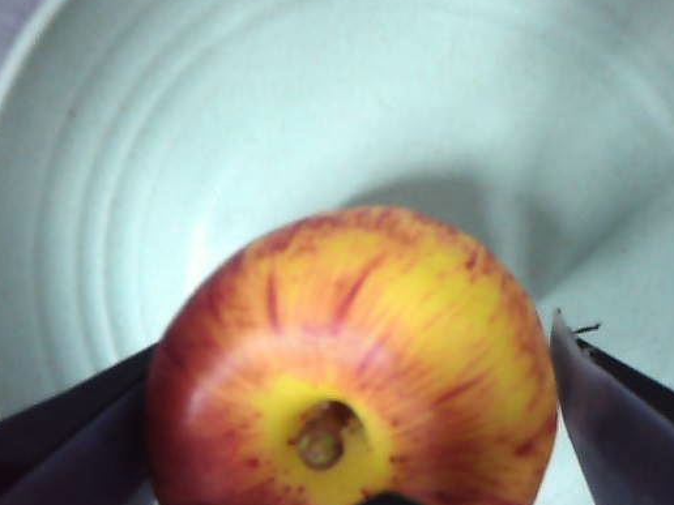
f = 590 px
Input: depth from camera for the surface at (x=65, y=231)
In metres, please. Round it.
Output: The camera is 0.15 metres from the surface at (x=65, y=231).
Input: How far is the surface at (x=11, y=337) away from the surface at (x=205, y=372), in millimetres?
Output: Around 86 millimetres.
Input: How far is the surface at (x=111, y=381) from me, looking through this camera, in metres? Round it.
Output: Close to 0.10 metres.
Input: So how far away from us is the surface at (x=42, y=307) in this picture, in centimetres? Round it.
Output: The surface at (x=42, y=307) sits about 15 centimetres away.
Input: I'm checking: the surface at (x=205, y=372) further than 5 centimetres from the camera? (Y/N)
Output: Y.
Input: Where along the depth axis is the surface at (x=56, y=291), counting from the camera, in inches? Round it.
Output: 6 inches, roughly.
